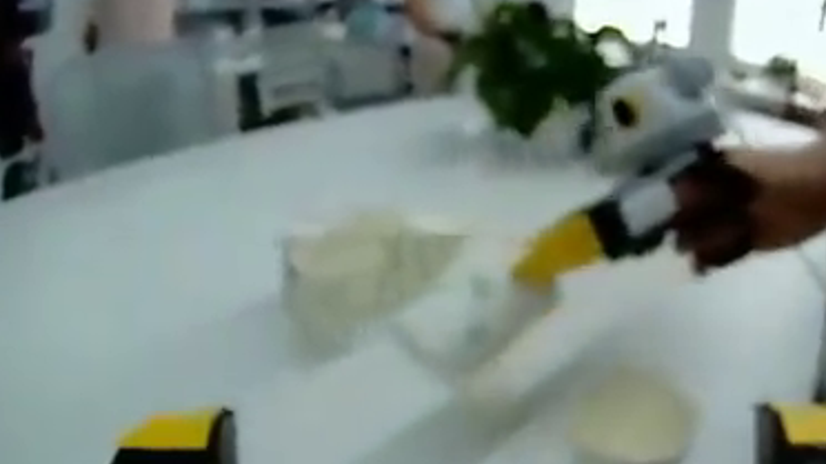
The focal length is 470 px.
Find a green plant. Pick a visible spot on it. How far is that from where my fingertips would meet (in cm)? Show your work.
Where the fingertips would meet: pixel (474, 393), depth ≈ 12.4 cm
Green plant: pixel (531, 58), depth ≈ 77.4 cm
Ahead = object depth - fingertip depth = 77.4 - 12.4 = 65.0 cm
Right of the fingertips ≈ 8.4 cm
Down from the fingertips ≈ -30.9 cm
Distance = sqrt(ahead^2 + right^2 + down^2) = sqrt(65.0^2 + 8.4^2 + (-30.9)^2) = 72.5 cm
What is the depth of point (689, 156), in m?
0.287
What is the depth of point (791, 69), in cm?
353.2
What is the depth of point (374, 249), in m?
0.407
